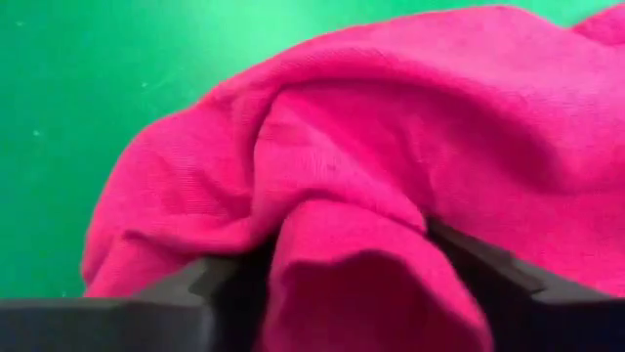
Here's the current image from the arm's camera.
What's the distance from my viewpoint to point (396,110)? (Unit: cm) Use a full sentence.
The distance between the lens and point (396,110) is 9.1 centimetres.
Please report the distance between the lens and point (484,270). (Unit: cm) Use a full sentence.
Along the camera's viewing axis, point (484,270) is 7.3 centimetres out.
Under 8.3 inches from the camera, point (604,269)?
yes
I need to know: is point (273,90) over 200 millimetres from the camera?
no
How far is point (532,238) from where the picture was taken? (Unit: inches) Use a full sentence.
The distance from the camera to point (532,238) is 4.1 inches.
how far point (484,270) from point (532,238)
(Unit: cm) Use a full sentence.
distance from point (484,270) to point (532,238) is roughly 4.5 centimetres
